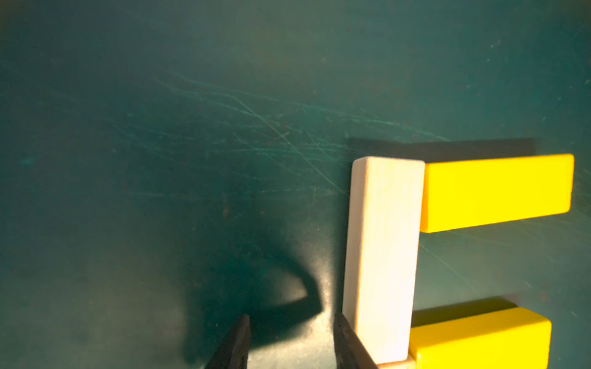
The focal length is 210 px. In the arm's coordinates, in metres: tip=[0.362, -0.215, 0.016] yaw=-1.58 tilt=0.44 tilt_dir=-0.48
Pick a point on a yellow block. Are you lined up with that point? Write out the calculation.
Yellow block: at (475, 192)
Where the gripper would land: (293, 307)
Offset right in the image ≈ 0.081 m
Offset up in the image ≈ 0.050 m
Image right, in the arm's axes = (cos(yaw), sin(yaw)) = (cos(-1.58), sin(-1.58)) = (-0.009, -1.000)
Image up, in the arm's axes = (-sin(yaw), cos(yaw)) = (1.000, -0.009)
Move = offset right × image right + offset up × image up = 0.081 × (-0.009, -1.000) + 0.050 × (1.000, -0.009) = (0.049, -0.081) m
Goal = tip + move = (0.362, -0.215) + (0.049, -0.081) = (0.411, -0.296) m
Distance to move = √(0.049² + (-0.081)²) = 0.095 m
Lined up (within 0.02 m)? 0.095 ≥ 0.02, so no
